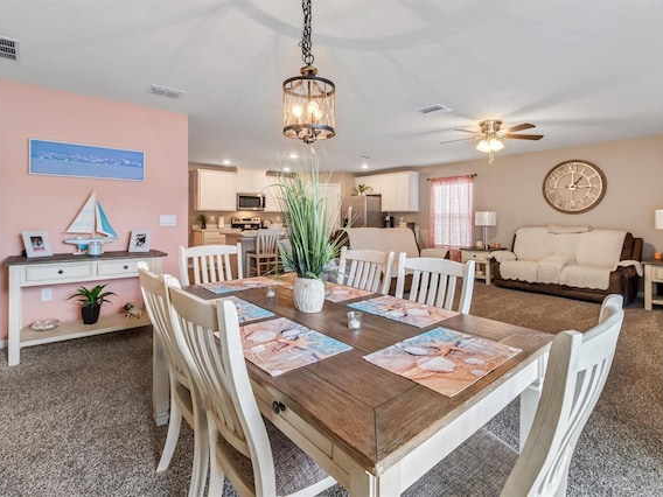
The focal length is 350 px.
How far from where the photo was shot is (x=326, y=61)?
2544 mm

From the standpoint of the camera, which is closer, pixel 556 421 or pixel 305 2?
pixel 556 421

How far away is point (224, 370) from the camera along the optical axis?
91 centimetres

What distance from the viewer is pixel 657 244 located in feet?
15.5

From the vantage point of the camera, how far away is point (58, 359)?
283 centimetres

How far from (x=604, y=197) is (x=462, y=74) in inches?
154

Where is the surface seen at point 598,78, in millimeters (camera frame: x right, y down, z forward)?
(2162, -1376, 2793)

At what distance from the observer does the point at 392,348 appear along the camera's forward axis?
3.98 feet

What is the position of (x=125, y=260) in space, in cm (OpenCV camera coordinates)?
(-187, 11, 321)

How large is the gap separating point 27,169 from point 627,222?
7149mm

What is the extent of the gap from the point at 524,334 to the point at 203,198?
6743mm

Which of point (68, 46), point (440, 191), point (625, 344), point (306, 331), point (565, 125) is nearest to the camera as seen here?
point (306, 331)

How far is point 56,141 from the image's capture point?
317 centimetres

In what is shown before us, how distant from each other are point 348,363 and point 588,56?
2.79 meters

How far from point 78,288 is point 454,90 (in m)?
3.96

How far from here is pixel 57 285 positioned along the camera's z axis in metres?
3.30

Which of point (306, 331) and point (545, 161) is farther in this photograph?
point (545, 161)

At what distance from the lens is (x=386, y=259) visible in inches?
89.1

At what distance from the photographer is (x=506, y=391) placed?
1.06 metres

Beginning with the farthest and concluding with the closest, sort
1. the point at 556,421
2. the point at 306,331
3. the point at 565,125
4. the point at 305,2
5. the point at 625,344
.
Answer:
the point at 565,125 → the point at 625,344 → the point at 305,2 → the point at 306,331 → the point at 556,421

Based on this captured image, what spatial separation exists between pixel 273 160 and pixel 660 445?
5.95 m

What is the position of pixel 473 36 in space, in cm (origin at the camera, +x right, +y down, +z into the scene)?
(90, -134, 219)

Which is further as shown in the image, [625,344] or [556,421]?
[625,344]
